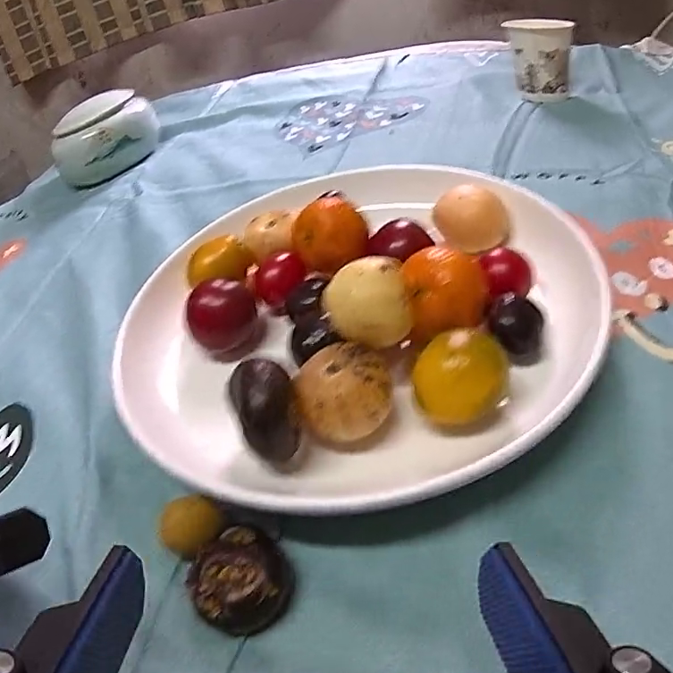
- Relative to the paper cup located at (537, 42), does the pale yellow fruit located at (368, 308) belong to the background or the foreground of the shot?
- the foreground
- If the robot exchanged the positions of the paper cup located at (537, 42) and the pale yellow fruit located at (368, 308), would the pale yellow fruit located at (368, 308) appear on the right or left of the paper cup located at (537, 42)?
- right
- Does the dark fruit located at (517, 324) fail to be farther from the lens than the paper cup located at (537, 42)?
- yes
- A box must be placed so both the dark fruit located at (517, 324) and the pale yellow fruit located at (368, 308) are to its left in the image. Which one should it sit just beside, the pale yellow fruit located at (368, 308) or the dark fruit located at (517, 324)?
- the dark fruit
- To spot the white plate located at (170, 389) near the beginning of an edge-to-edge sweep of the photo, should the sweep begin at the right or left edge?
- left
